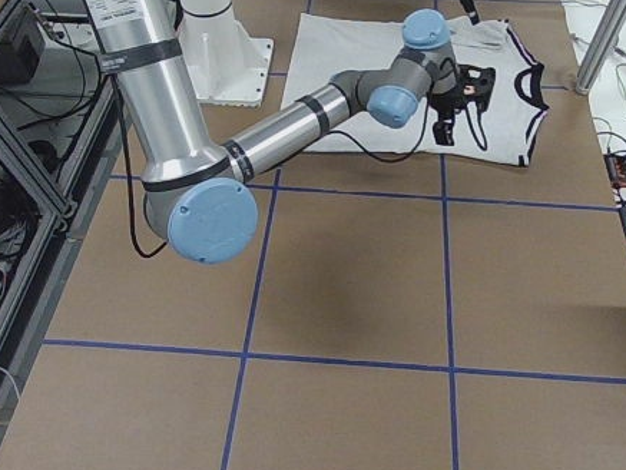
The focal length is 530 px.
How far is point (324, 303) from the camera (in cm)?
108.7
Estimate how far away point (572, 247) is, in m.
1.163
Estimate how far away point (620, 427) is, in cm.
94.9
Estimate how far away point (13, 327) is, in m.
1.903
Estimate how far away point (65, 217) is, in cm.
214.1
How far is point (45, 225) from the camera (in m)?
2.058
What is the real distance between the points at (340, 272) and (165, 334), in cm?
37.2
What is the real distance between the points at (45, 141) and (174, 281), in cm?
156.3
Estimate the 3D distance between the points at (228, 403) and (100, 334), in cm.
30.0
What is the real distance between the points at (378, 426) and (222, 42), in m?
0.978
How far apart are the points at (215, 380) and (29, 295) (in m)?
1.374
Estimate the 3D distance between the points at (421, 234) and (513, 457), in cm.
47.4
